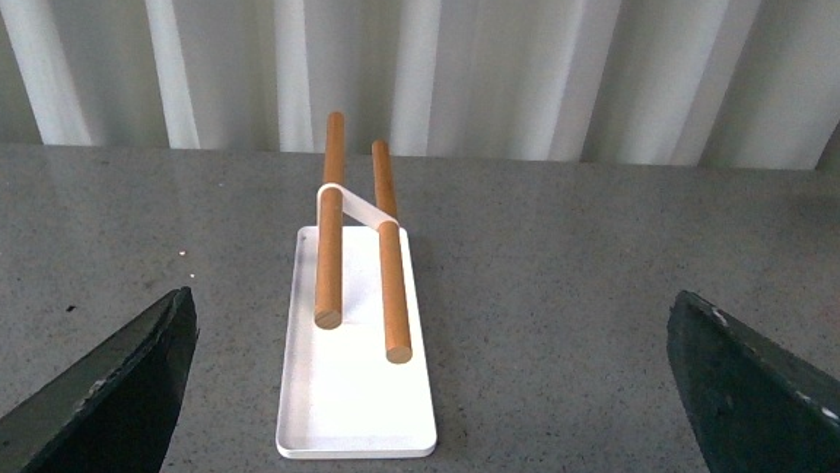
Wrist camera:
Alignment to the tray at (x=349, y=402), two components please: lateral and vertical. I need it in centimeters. 2.5 to the left, then 26.6 down
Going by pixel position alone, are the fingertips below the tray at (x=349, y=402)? no
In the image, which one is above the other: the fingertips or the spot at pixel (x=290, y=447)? the fingertips
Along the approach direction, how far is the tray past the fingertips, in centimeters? 20.5
